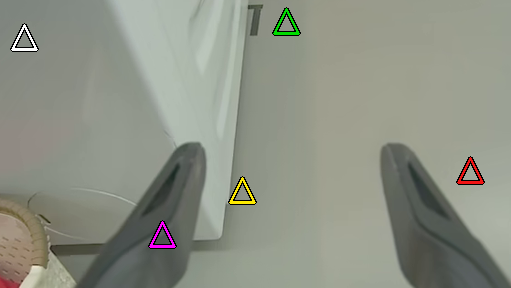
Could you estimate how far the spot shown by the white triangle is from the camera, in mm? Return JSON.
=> {"value_mm": 264}
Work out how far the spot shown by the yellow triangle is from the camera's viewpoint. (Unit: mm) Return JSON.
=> {"value_mm": 531}
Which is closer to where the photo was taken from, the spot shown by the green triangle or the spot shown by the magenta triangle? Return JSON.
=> {"value": "spot shown by the magenta triangle"}
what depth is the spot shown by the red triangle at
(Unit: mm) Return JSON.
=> {"value_mm": 507}
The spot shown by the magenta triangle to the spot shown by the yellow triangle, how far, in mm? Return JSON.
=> {"value_mm": 454}
